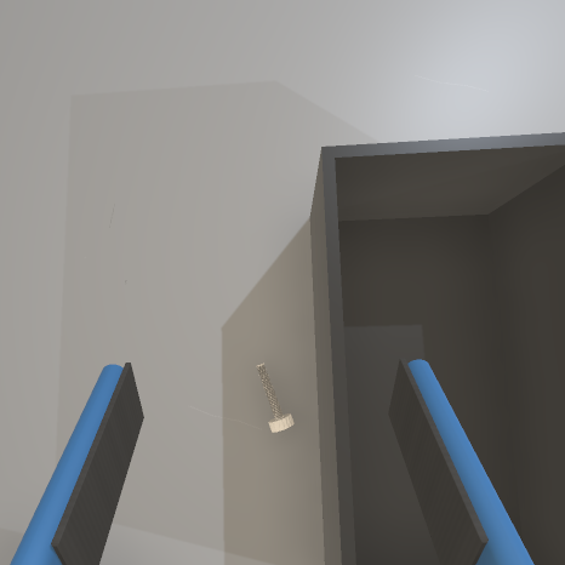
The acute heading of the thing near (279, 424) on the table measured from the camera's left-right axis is 69°.
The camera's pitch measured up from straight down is 9°.
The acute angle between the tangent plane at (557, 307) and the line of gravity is 0°.
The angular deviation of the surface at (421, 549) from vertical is 90°.
